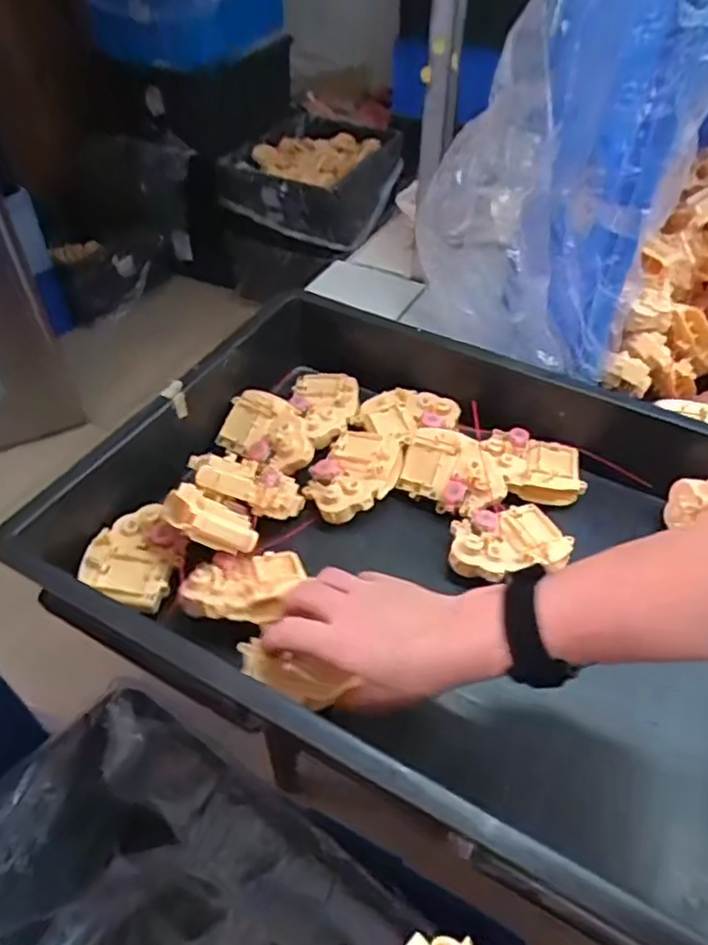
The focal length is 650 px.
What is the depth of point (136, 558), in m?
0.530
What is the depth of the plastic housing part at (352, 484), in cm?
61.3
